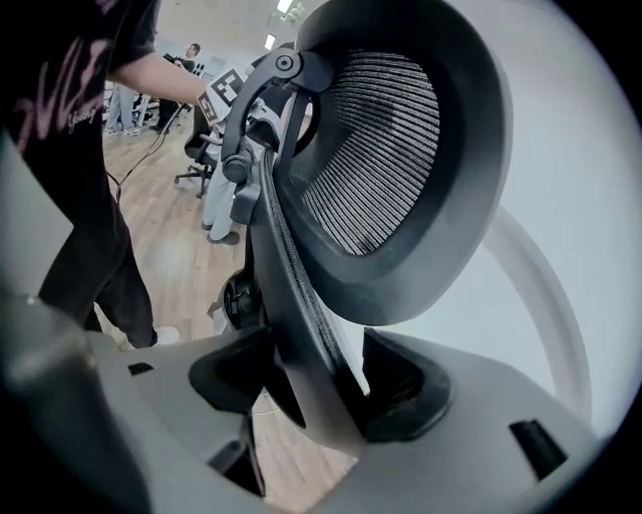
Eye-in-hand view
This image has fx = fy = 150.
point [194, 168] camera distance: 143.4 cm
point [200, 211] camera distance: 125.6 cm
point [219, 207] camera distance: 106.1 cm
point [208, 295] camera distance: 89.5 cm
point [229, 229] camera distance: 119.4 cm
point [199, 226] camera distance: 115.9 cm
